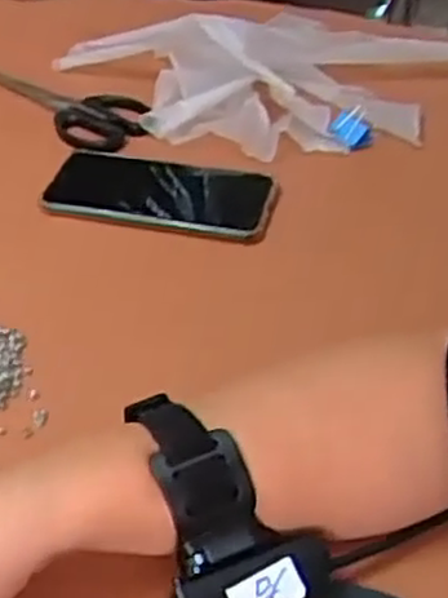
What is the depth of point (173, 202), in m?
0.640
